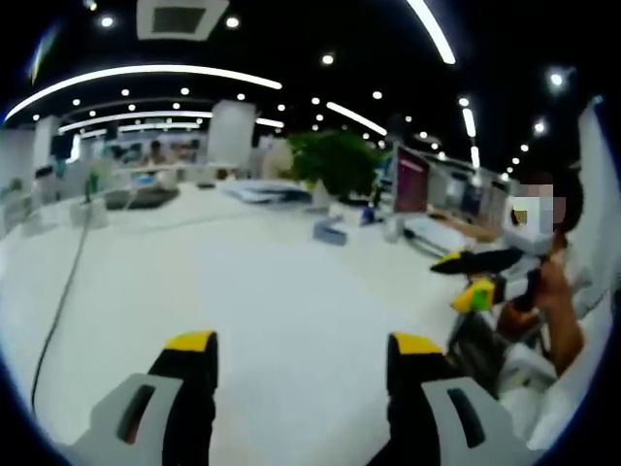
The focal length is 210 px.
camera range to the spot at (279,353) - 0.156 m
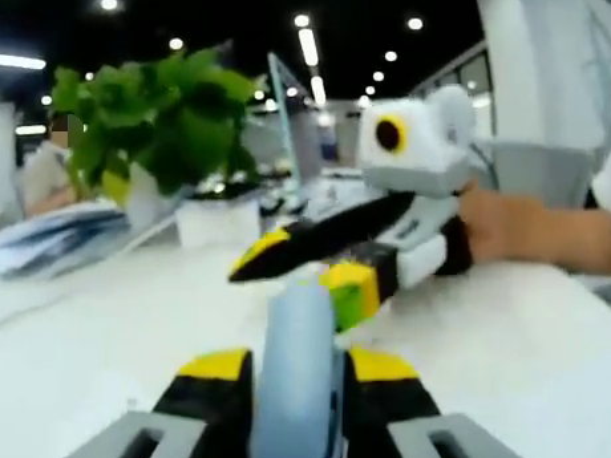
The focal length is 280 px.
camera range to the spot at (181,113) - 0.279 m
